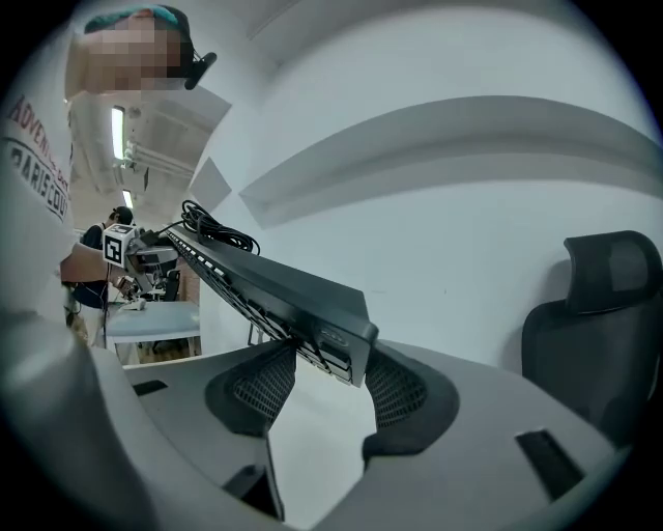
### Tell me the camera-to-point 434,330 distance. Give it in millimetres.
338

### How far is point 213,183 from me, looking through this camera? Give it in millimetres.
632

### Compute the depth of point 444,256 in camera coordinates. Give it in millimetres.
349

